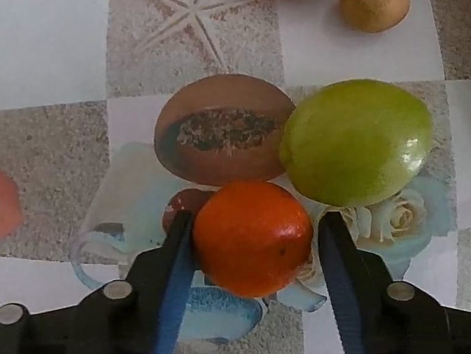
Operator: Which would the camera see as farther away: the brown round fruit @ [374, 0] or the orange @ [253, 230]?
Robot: the brown round fruit
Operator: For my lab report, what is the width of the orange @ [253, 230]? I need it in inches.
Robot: 1.3 inches
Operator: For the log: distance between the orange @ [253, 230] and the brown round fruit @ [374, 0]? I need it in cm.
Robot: 8.5 centimetres
